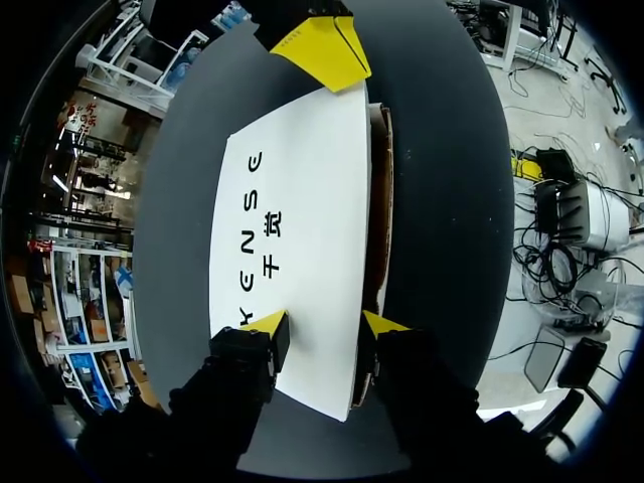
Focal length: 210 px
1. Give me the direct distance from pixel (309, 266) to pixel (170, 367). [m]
around 0.43 metres
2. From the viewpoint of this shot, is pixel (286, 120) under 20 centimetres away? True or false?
true
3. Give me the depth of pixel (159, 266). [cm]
around 29 centimetres
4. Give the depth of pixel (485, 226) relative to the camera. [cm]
around 11 centimetres
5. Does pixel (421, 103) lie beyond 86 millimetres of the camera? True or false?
true
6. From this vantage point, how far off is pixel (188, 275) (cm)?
around 24 centimetres
